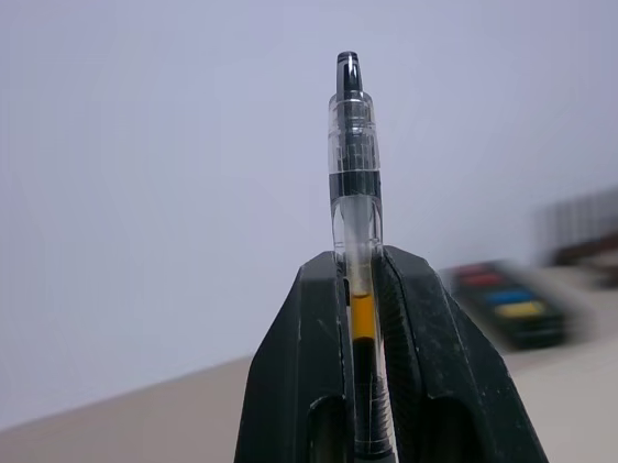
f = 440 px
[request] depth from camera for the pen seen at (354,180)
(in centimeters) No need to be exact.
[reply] around 10 cm
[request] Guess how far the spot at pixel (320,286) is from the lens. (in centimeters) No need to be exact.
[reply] around 8 cm
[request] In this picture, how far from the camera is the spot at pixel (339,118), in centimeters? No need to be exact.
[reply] around 10 cm
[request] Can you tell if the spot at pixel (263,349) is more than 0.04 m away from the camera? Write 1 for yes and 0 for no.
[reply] 1
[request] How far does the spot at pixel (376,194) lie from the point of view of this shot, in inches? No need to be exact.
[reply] around 4 in
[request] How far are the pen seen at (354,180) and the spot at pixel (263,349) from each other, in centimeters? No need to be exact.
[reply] around 5 cm
